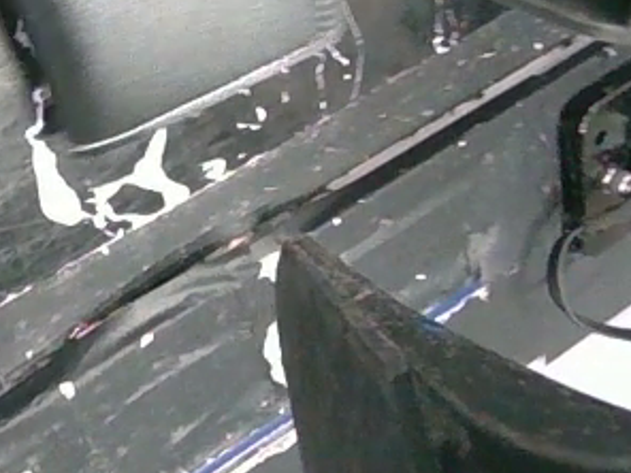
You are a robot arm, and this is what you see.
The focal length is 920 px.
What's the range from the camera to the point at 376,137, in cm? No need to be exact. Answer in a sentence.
The z-distance from the camera to the point at 376,137 is 29 centimetres.
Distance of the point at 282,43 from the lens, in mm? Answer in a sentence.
The range from the camera to the point at 282,43 is 219 millimetres.
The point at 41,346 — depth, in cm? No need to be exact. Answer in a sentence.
In camera coordinates, the point at 41,346 has a depth of 24 centimetres.
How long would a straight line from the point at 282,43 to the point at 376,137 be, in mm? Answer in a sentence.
The estimated distance from the point at 376,137 to the point at 282,43 is 80 millimetres.
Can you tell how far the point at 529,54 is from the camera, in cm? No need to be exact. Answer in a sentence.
The point at 529,54 is at a depth of 32 centimetres.
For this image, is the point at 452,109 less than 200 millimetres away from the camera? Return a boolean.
false
